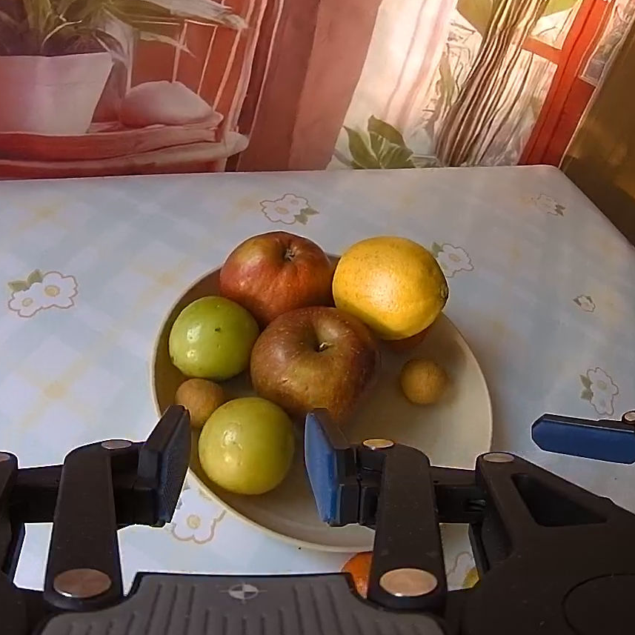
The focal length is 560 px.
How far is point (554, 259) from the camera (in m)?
0.461
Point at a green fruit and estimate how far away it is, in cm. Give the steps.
Location: (245, 446)
Edges: (243, 397), (249, 495)
Size in the image = sqrt((249 - 243)^2 + (495 - 397)^2) = 98 px
Physical size ≈ 4.5 cm
Depth = focal length * physical size / size in the image = 560 * 4.5 / 98 = 25.7 cm
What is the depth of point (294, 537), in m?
0.235
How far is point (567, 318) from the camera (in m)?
0.405
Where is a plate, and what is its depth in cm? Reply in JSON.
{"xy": [470, 418], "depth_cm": 30.1}
